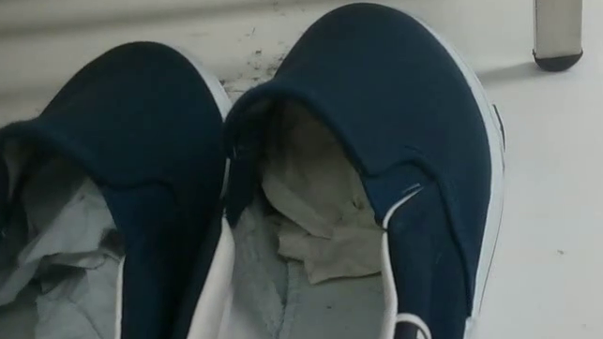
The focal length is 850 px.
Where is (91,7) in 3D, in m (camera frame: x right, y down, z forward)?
(-0.117, -0.091, 0.511)

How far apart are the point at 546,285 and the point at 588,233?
2.9 centimetres

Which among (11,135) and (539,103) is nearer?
(11,135)

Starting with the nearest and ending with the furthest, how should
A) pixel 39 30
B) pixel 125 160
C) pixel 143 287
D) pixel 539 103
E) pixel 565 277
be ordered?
pixel 143 287 → pixel 125 160 → pixel 565 277 → pixel 539 103 → pixel 39 30

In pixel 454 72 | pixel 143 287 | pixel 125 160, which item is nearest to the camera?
pixel 143 287

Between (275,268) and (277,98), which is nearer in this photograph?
(277,98)

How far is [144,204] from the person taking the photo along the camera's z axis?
0.25 m

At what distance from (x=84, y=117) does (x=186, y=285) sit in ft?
0.20

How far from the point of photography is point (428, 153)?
269mm

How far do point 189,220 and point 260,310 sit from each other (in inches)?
1.52

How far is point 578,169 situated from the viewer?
32.3cm

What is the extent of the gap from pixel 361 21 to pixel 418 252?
0.388 feet

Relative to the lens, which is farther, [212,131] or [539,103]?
[539,103]

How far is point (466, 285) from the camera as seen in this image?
0.24 meters

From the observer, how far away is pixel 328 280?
0.27 metres

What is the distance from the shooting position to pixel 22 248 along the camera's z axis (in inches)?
10.30

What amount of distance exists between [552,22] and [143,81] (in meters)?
0.17

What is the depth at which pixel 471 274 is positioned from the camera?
0.815 ft

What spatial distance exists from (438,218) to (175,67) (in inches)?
5.19

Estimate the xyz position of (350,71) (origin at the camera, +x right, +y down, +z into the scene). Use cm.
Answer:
(1.6, -3.1, 27.6)

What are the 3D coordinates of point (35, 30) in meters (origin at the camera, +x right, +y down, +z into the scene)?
(-0.145, -0.075, 0.499)

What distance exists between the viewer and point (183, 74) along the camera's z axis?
0.33m

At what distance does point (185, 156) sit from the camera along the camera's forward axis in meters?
0.29
